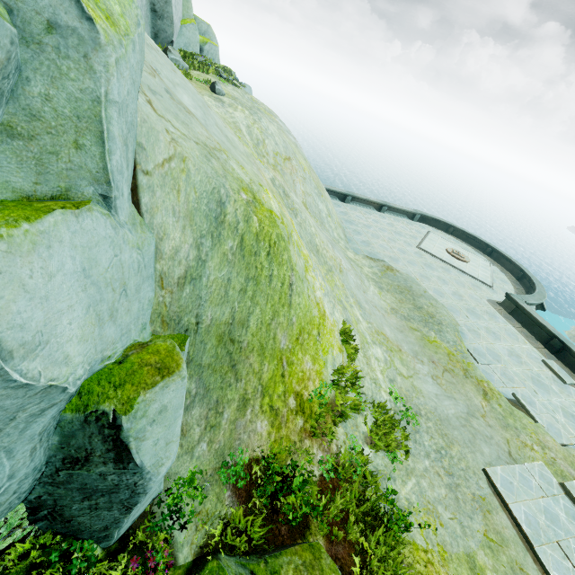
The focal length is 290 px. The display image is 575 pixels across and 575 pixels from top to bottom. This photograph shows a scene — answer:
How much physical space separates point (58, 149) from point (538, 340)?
69.9ft

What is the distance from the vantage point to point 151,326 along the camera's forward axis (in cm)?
399

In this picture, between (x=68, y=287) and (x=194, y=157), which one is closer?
(x=68, y=287)

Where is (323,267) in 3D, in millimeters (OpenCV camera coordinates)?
(1131, -628, 8938)

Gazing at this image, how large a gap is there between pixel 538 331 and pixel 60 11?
70.7 feet

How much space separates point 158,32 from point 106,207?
16529 mm

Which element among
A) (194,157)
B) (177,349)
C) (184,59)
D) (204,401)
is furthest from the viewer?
(184,59)

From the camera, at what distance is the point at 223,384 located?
479cm

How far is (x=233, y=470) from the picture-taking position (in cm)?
474

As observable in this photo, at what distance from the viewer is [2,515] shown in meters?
2.86

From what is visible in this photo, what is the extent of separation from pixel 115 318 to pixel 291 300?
10.0 ft

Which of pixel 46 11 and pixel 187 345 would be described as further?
pixel 187 345

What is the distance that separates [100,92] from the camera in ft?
7.78

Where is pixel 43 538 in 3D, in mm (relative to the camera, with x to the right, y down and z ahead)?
(-3036, 3125, 3578)

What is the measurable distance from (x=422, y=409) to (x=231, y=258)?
7.64m

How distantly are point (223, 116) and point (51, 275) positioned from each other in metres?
11.3

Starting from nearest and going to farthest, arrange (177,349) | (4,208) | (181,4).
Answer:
(4,208) → (177,349) → (181,4)

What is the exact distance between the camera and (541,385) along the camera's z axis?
41.6 ft

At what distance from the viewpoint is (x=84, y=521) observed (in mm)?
3461

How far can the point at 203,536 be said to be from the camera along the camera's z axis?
4434 mm

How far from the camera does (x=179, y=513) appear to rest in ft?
14.3

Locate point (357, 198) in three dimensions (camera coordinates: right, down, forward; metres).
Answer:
(5.94, -7.63, 24.55)

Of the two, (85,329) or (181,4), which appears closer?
(85,329)
